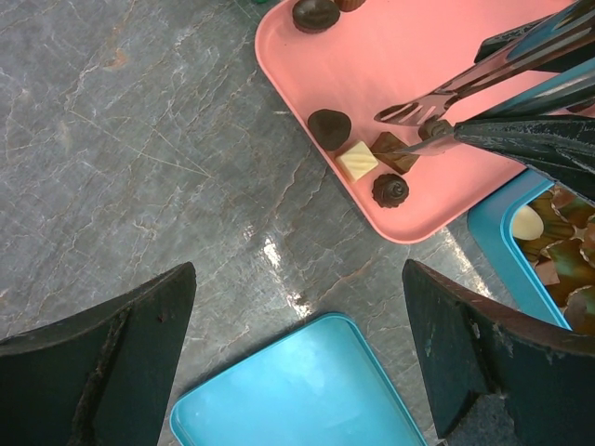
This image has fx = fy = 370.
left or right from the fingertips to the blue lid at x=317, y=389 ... right
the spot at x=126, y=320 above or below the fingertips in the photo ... below
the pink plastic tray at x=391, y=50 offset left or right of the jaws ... right by 7.5cm
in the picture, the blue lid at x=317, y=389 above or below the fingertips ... below
